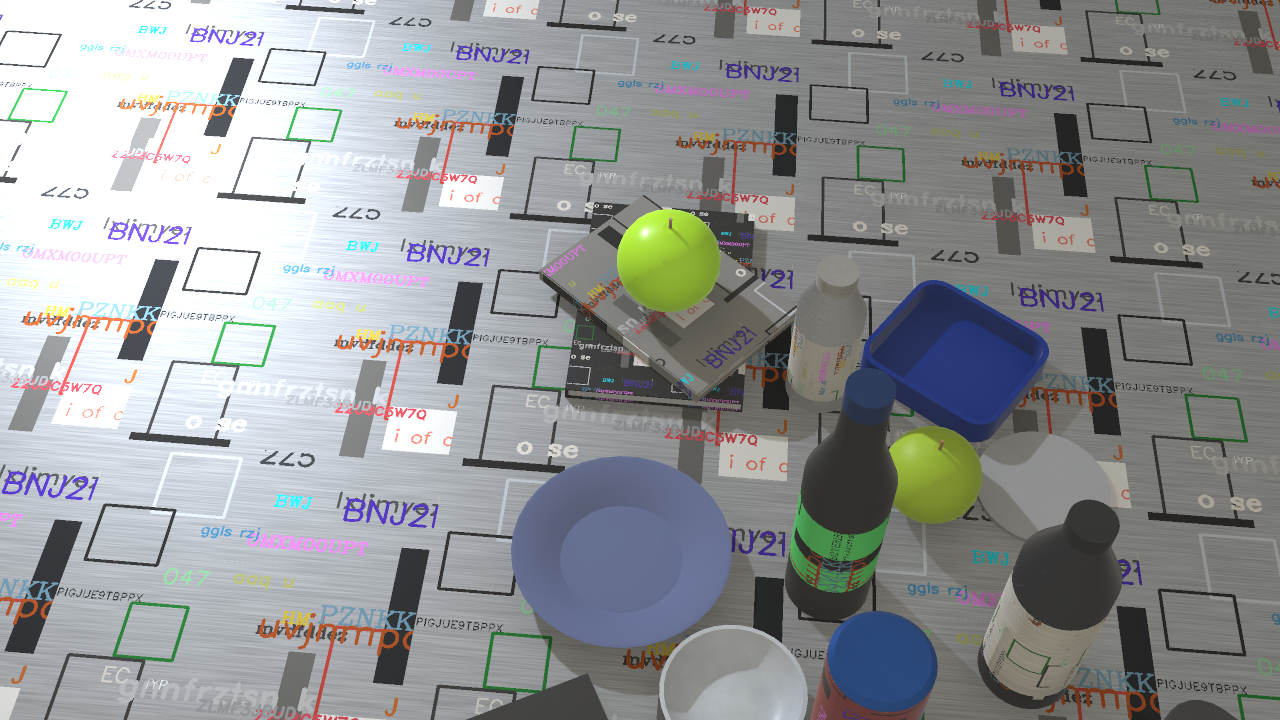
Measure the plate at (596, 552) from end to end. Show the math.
Real span ~ 15.6 cm
Endpoints: (511, 552), (731, 552)
Span in pixels = 731 - 511 = 220 px
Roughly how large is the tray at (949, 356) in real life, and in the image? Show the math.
Real span ~ 12.4 cm
Endpoints: (886, 318), (1021, 399)
Span in pixels = sqrt((1021 - 886)**2 + (399 - 318)**2) = 157 px
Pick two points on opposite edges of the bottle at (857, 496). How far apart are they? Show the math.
Real span ~ 5.7 cm
Endpoints: (802, 482), (891, 505)
Span in pixels = sqrt((891 - 802)**2 + (505 - 482)**2) = 92 px
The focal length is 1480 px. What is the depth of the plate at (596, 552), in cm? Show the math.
Distance from the camera = focal length * real span / span in pixels = 1480 * 15.6 / 220 = 104.9 cm
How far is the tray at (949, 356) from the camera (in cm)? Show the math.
Distance from the camera = focal length * real span / span in pixels = 1480 * 12.4 / 157 = 116.9 cm
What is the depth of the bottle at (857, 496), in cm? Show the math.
Distance from the camera = focal length * real span / span in pixels = 1480 * 5.7 / 92 = 91.7 cm
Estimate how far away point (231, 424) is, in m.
1.129
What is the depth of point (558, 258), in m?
1.209
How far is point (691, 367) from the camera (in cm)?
114.1
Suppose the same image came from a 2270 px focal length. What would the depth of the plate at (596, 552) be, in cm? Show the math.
Distance from the camera = focal length * real span / span in pixels = 2270 * 15.6 / 220 = 161.0 cm
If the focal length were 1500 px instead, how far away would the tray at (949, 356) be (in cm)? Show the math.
Distance from the camera = focal length * real span / span in pixels = 1500 * 12.4 / 157 = 118.5 cm
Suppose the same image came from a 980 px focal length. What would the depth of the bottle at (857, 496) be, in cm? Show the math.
Distance from the camera = focal length * real span / span in pixels = 980 * 5.7 / 92 = 60.7 cm
